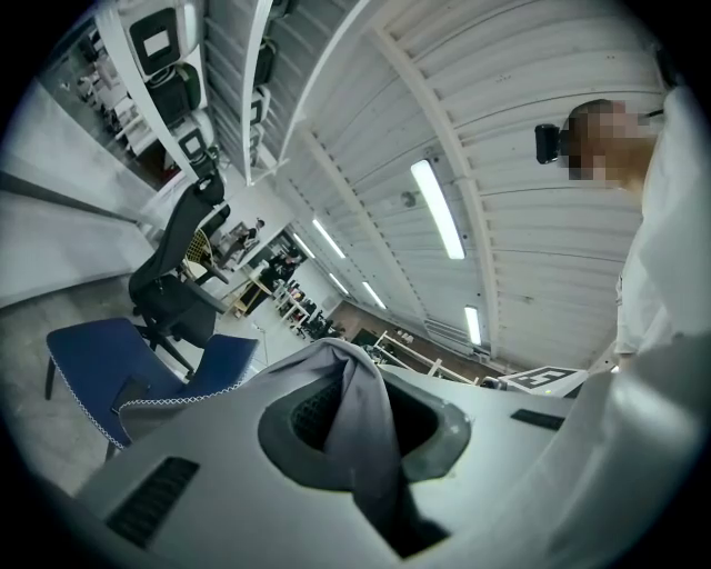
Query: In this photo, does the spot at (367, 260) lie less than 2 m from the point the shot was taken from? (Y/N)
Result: N
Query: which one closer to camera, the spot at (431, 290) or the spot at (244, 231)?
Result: spot at (431, 290)
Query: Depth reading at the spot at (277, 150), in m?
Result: 1.42
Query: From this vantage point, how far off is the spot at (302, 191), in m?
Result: 3.99
